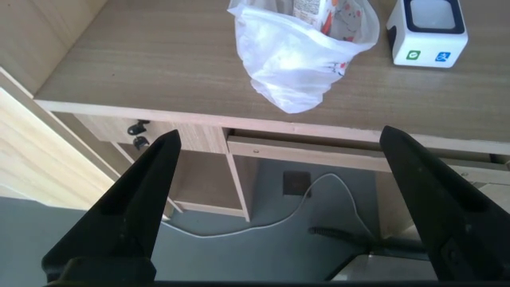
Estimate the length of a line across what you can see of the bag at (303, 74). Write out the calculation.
Real size: about 11.8 cm
Opposite edges: (303, 21), (303, 111)
Size in pixels = 111 - 21 = 90 px
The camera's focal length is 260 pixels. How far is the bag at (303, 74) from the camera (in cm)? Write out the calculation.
Distance = focal length * real size / size in pixels = 260 * 11.8 / 90 = 34.1 cm
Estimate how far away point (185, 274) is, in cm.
97.2
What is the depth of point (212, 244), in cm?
102.2
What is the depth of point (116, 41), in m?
0.522
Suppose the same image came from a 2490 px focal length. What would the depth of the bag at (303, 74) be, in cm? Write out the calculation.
Distance = focal length * real size / size in pixels = 2490 * 11.8 / 90 = 326.5 cm
